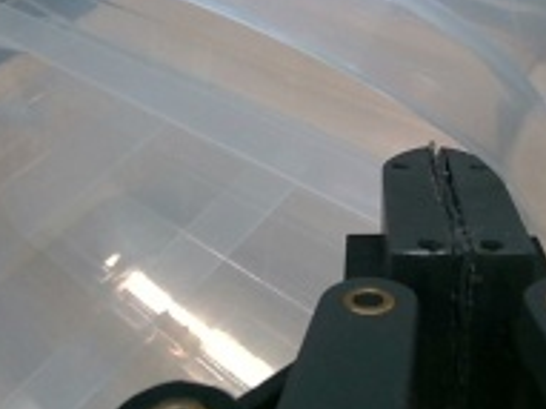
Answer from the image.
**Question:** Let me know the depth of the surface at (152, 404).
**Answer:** About 2.4 inches.

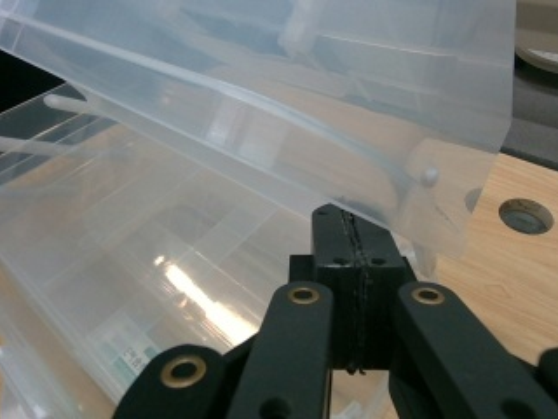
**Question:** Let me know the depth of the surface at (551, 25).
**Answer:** About 41.8 inches.

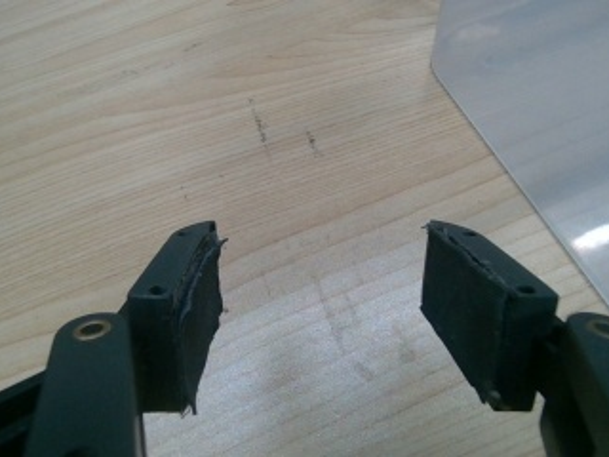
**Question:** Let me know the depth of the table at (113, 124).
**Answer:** About 8.2 inches.

